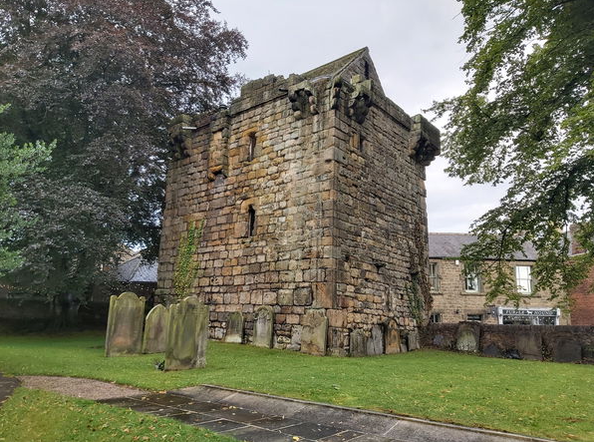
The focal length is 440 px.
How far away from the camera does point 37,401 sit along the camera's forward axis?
5174 millimetres

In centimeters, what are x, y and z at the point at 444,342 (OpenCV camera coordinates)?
(443, 366, 1320)

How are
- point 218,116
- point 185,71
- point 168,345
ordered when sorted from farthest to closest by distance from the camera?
point 185,71, point 218,116, point 168,345

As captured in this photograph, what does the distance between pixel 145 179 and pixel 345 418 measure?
13.9 meters

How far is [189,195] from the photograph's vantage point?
47.5 ft

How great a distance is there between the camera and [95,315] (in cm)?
1849

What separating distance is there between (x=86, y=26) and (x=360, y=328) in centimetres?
1316

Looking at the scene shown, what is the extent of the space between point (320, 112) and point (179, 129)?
18.5 feet

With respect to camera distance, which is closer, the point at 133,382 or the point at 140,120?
the point at 133,382

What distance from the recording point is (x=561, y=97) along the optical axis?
10294mm

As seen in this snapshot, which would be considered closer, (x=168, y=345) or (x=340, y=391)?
(x=340, y=391)

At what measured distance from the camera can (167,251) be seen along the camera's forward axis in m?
14.7

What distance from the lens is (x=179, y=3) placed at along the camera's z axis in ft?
57.1

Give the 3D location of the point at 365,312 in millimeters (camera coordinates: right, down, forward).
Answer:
(1749, 2350, 11229)

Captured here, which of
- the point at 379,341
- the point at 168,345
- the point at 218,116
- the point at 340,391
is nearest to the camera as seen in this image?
the point at 340,391

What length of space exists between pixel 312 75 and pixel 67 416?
38.8 ft

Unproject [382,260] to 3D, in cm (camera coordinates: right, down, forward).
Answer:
(240, 112, 1232)

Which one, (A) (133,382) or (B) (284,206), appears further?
(B) (284,206)

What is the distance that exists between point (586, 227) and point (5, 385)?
39.7 ft

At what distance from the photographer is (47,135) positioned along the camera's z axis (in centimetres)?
1587

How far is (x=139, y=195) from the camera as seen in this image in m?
16.2

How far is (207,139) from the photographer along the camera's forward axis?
14.3 meters

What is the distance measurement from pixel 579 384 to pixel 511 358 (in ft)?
15.7
